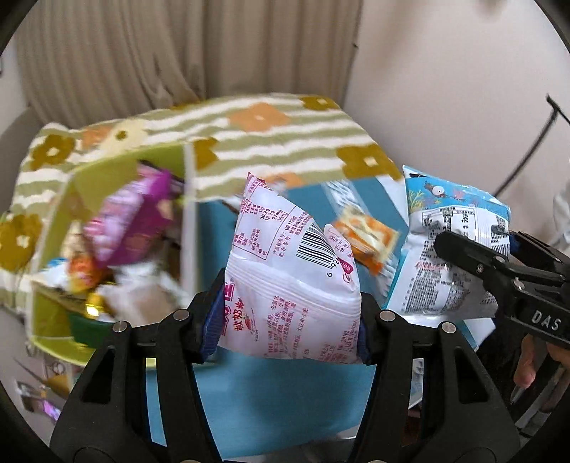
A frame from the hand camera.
Q: Test: the pink-and-white snack packet at 291,277 width greater than 91 millimetres? Write 1 for yes and 0 for no.
A: 0
Q: The pink-and-white snack packet at 291,277 or the teal cloth at 262,405, which one's closer?
A: The pink-and-white snack packet.
